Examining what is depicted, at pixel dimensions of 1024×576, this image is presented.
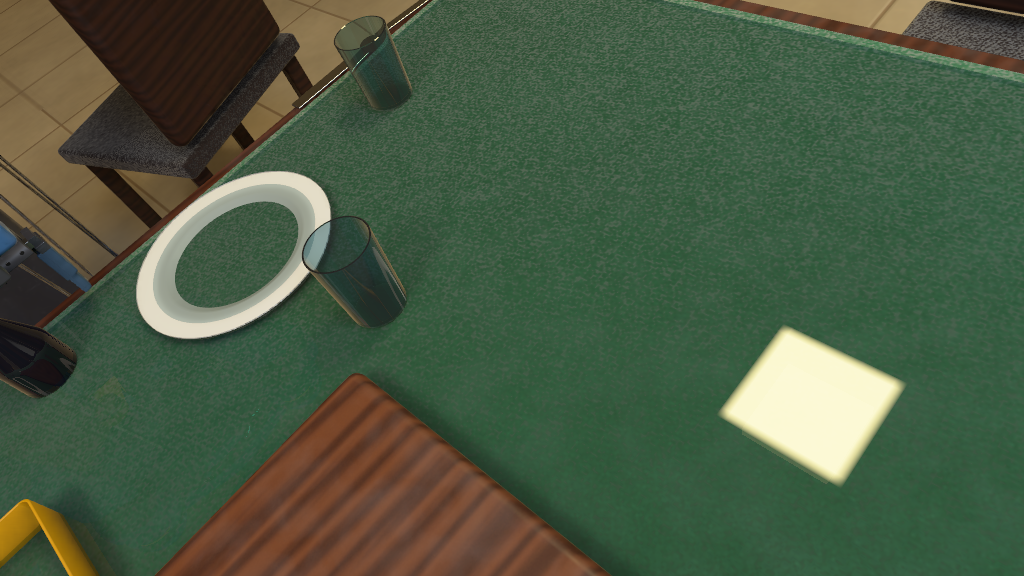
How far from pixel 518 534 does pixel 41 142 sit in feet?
10.003

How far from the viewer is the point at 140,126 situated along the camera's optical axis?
5.844ft

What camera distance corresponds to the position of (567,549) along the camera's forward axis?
522 millimetres

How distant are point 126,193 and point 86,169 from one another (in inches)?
32.63

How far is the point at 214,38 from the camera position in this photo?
5.379 ft

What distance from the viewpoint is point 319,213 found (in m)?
0.860

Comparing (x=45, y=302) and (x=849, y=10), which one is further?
(x=849, y=10)

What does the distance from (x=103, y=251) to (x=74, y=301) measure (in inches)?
61.67

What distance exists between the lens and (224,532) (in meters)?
0.605

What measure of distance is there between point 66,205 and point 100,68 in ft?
2.949

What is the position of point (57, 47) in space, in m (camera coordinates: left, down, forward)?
(2.138, -1.131, 3.308)

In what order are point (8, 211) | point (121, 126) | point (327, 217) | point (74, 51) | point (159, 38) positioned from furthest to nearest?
point (74, 51) > point (8, 211) > point (121, 126) > point (159, 38) > point (327, 217)

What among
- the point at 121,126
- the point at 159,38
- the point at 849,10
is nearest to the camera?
the point at 159,38

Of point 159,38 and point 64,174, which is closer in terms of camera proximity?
point 159,38

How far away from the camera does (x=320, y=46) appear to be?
2675mm

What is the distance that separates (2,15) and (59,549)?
13.840ft

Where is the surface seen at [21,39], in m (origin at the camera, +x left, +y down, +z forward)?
(2.426, -1.229, 3.479)

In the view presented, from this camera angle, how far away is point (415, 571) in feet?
1.776

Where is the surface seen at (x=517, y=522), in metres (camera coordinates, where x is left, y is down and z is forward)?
(-0.004, 0.181, 0.543)

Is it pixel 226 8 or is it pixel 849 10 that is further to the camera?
pixel 849 10

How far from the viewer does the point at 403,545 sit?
0.556 m

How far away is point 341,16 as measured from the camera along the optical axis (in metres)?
2.769

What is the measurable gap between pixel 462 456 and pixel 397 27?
75.5 centimetres
